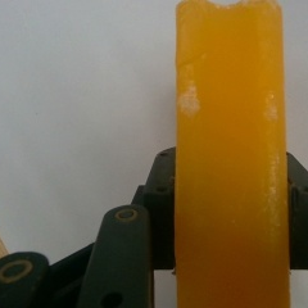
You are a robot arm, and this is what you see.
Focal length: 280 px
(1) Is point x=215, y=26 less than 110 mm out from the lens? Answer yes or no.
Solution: yes
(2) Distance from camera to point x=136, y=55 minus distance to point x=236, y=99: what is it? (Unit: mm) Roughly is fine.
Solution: 79
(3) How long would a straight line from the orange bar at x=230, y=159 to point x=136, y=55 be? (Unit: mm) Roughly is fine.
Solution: 97
